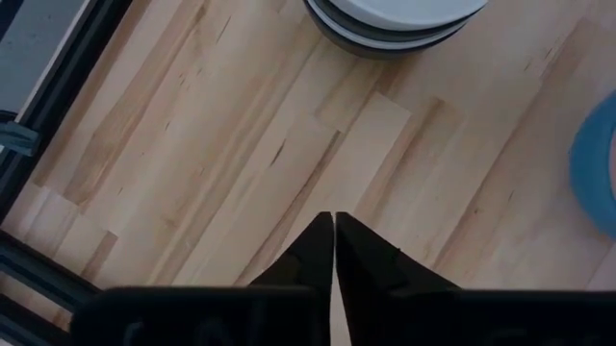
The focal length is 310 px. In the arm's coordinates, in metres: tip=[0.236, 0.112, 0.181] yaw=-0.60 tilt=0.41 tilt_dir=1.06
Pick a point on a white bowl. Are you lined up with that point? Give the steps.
White bowl: pixel (439, 14)
Spot straight below the gripper: (329, 208)
Offset right in the picture ≈ 0.068 m
Offset up in the picture ≈ 0.126 m
Picture right, in the arm's axes = (cos(yaw), sin(yaw)) = (cos(-0.60), sin(-0.60)) = (0.825, -0.565)
Picture up, in the arm's axes = (-sin(yaw), cos(yaw)) = (0.565, 0.825)
Move = offset right · picture right + offset up · picture up = 0.068 · (0.825, -0.565) + 0.126 · (0.565, 0.825) = (0.127, 0.066) m
New position = tip + move = (0.236, 0.112) + (0.127, 0.066) = (0.363, 0.178) m
Length of the move = √(0.127² + 0.066²) = 0.143 m
Lined up (within 0.02 m)? 0.143 ≥ 0.02, so no
